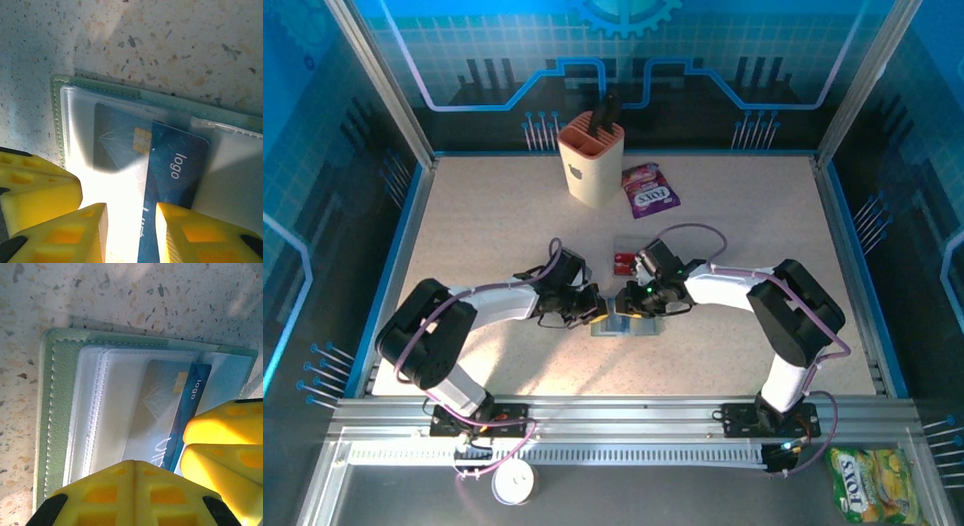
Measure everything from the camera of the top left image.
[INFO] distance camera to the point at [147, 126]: 88 mm
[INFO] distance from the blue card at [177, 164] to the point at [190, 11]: 56 mm
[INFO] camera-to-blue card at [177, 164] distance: 85 mm
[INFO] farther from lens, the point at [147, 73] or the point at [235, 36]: the point at [147, 73]
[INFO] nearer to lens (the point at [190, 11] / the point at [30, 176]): the point at [190, 11]
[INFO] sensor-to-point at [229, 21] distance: 68 mm
